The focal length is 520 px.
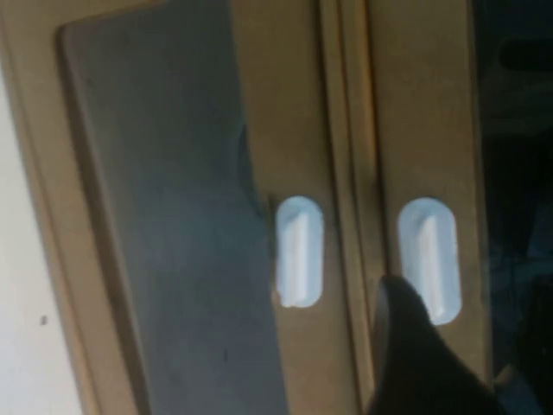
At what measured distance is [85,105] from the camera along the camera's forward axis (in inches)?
7.96

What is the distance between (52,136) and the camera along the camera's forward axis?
0.21 m

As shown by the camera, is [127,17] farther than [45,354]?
No

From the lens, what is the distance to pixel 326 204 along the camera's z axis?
16.8 centimetres

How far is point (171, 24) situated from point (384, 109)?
8.0cm

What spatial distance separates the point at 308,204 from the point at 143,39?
84mm

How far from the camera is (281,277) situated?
0.574 feet

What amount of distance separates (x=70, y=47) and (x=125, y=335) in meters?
0.12

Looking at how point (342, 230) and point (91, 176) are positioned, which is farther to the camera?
point (91, 176)

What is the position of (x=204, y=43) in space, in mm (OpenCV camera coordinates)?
(-22, -58, 178)

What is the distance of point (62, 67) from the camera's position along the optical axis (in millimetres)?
200

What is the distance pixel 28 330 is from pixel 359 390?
139mm

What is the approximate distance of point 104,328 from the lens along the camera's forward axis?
0.748 ft

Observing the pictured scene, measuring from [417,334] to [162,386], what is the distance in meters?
0.16

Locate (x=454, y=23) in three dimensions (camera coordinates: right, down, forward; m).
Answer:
(0.050, -0.052, 0.143)

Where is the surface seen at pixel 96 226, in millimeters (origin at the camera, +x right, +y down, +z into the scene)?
(-71, 6, 216)

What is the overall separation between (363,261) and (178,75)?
9.1 centimetres

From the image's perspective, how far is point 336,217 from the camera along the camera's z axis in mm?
168

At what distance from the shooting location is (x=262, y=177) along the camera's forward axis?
0.17 metres

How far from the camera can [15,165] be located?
0.713 feet
